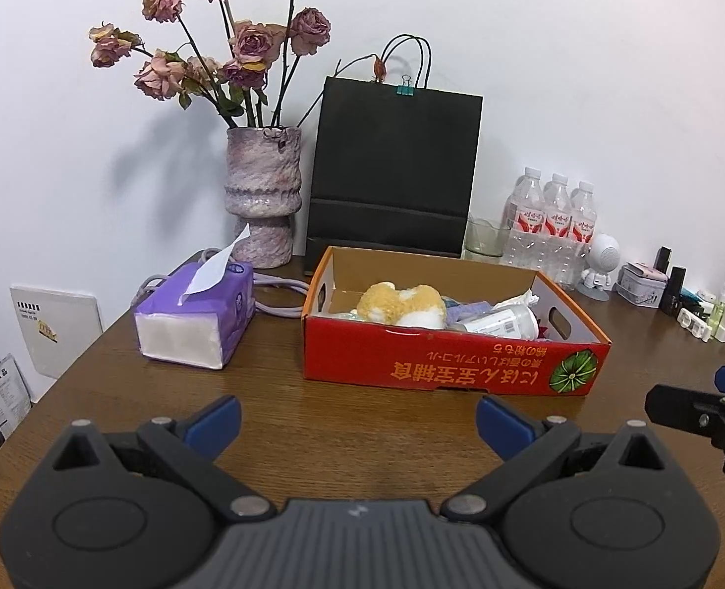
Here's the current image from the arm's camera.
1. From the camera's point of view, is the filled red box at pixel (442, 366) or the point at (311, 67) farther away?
The point at (311, 67) is deeper.
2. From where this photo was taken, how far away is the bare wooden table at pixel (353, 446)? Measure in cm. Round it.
The camera is 29 centimeters from the bare wooden table at pixel (353, 446).
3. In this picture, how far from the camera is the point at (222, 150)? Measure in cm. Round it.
The point at (222, 150) sits about 65 centimeters away.
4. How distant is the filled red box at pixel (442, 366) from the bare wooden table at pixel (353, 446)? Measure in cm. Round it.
Somewhere around 12 centimeters.
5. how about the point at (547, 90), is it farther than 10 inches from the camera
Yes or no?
Yes
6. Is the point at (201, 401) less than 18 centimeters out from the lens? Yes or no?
No
